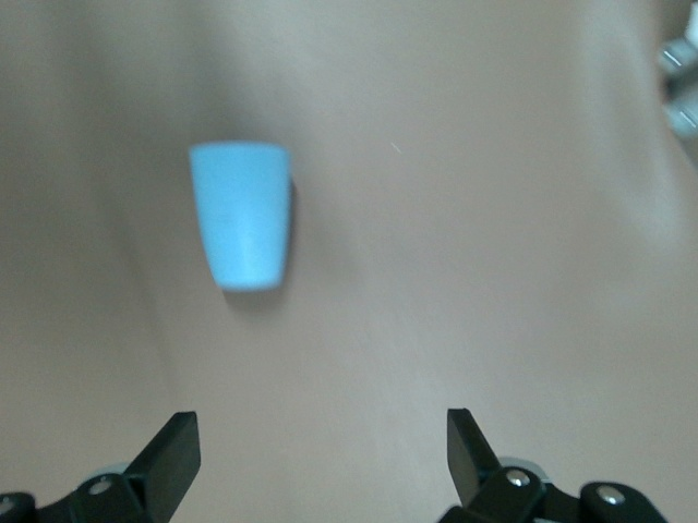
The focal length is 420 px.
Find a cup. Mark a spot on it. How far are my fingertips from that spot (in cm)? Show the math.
Where the fingertips would meet: pixel (323, 416), depth ≈ 16.4 cm
Cup: pixel (241, 179), depth ≈ 29.3 cm
Forward = object depth − fingertip depth = 29.3 − 16.4 = 12.9 cm
Right of the fingertips ≈ -6.6 cm
Down from the fingertips ≈ -11.8 cm
Distance = √(forward² + right² + down²) = √(12.9² + (-6.6)² + (-11.8)²) = 18.7 cm
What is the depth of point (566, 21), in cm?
36.9
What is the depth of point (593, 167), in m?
0.376
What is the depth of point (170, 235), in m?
0.363
